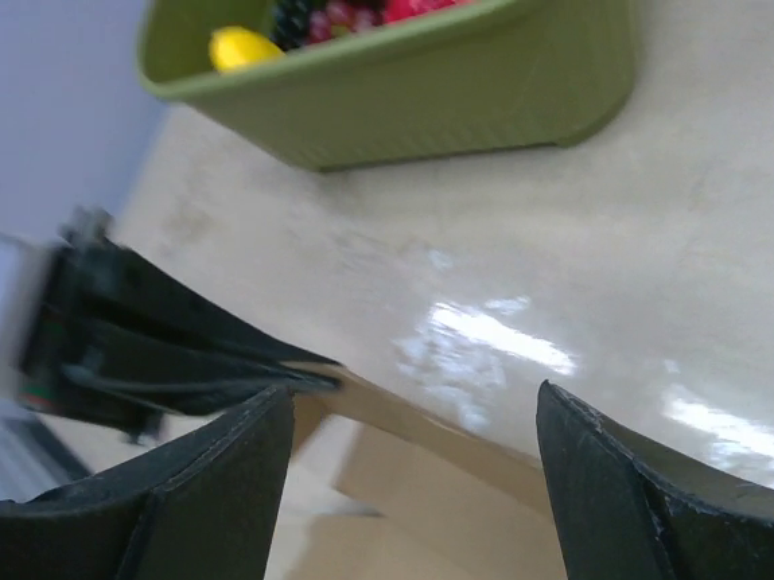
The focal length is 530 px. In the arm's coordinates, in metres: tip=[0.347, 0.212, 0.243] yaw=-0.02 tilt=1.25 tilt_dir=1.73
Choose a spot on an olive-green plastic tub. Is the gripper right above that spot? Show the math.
Olive-green plastic tub: at (485, 74)
Going straight down, the gripper lands at: (581, 462)
Gap right in the picture ≈ -0.008 m
Gap up in the picture ≈ 0.213 m
Picture right, in the arm's axes = (cos(yaw), sin(yaw)) = (cos(-0.02), sin(-0.02)) = (1.000, -0.020)
Picture up, in the arm's axes = (-sin(yaw), cos(yaw)) = (0.020, 1.000)
Move = gap right · picture right + gap up · picture up = -0.008 · (1.000, -0.020) + 0.213 · (0.020, 1.000) = (-0.004, 0.213) m
Goal = tip + move = (0.347, 0.212) + (-0.004, 0.213) = (0.343, 0.425) m
Length of the move = √((-0.004)² + 0.213²) = 0.213 m
Lined up (within 0.02 m)? 0.213 ≥ 0.02, so no
